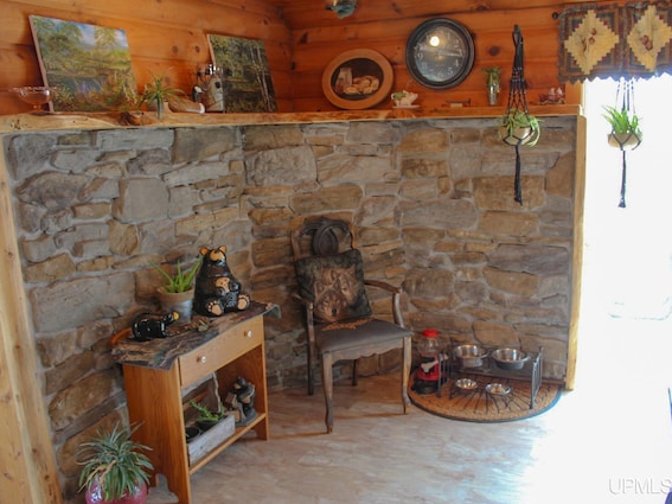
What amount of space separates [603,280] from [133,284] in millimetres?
3123

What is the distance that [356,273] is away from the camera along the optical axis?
3.78m

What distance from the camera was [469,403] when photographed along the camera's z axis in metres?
3.62

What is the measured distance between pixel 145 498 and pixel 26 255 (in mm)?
1121

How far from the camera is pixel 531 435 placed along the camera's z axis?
10.8ft

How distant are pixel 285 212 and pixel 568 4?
1904 millimetres

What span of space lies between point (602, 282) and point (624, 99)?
1.46m

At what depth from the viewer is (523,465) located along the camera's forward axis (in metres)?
3.04

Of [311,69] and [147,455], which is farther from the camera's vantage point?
[311,69]

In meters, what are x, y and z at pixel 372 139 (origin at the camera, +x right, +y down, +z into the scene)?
(0.22, -0.68, 3.86)

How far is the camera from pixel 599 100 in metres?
3.52

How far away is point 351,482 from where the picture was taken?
2.95 m

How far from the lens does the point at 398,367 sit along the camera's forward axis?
4169 mm

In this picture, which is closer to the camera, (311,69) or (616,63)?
(616,63)

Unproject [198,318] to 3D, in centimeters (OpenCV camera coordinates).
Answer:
(-64, 31, 298)

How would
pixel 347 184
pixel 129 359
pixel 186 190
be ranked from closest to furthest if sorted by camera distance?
pixel 129 359 → pixel 186 190 → pixel 347 184

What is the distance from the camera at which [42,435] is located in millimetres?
2553

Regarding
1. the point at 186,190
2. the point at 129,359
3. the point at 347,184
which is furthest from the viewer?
the point at 347,184

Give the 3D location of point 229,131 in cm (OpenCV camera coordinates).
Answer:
(-59, -66, 350)

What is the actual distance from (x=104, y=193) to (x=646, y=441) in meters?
2.85

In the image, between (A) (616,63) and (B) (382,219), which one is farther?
(B) (382,219)

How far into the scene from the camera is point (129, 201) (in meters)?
2.89

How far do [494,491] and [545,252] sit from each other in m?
1.46
